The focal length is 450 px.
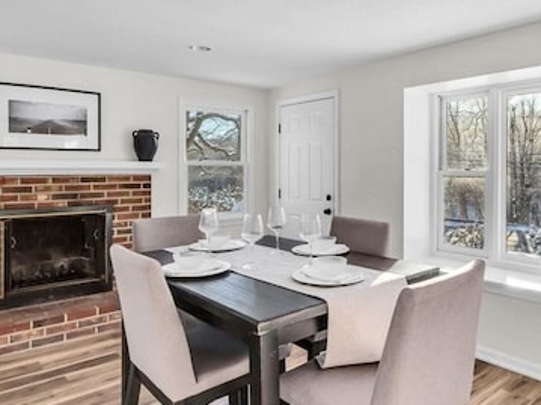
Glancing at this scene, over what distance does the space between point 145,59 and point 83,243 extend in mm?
1612

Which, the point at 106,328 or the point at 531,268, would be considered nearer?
the point at 531,268

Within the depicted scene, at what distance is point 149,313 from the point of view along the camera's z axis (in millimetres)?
1572

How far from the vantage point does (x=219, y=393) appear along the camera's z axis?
1700 millimetres

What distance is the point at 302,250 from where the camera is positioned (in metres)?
2.37

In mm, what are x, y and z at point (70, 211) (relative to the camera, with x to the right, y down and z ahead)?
(-1553, 56, 3860)

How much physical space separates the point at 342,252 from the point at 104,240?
7.86 feet

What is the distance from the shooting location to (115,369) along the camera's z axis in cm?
311

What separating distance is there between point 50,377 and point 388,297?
2.34m

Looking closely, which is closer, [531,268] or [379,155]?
[531,268]

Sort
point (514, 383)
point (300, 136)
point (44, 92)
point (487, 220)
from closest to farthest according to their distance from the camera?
point (514, 383) → point (487, 220) → point (44, 92) → point (300, 136)

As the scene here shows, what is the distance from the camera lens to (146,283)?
154cm

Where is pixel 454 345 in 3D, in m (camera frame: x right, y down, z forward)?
(0.56, 0.44, 1.36)

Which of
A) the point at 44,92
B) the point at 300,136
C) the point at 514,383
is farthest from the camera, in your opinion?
the point at 300,136

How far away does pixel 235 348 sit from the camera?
71.4 inches

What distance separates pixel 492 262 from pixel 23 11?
131 inches

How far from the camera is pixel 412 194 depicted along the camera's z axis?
345 centimetres

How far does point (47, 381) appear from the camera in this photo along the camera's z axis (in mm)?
2996

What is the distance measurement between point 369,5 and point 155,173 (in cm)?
260

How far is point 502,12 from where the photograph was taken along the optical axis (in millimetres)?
2314

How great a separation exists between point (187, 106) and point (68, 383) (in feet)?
8.22

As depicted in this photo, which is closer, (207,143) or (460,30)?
(460,30)

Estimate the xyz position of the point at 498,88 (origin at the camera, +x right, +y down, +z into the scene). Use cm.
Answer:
(163, -82, 303)
